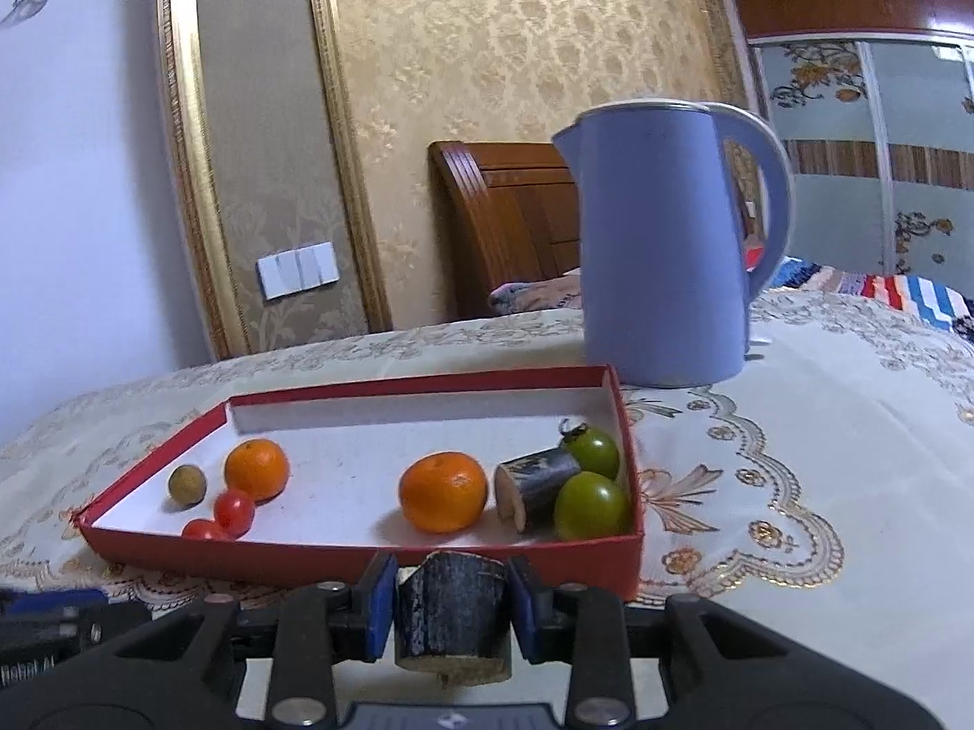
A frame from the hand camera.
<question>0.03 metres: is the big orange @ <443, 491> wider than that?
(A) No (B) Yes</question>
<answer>B</answer>
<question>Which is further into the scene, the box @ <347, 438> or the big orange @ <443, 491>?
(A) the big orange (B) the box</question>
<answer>B</answer>
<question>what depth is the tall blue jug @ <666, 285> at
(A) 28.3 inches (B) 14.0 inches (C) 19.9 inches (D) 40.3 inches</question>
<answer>B</answer>
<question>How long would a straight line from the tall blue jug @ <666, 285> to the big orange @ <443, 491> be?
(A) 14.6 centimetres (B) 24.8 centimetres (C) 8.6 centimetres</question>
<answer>B</answer>
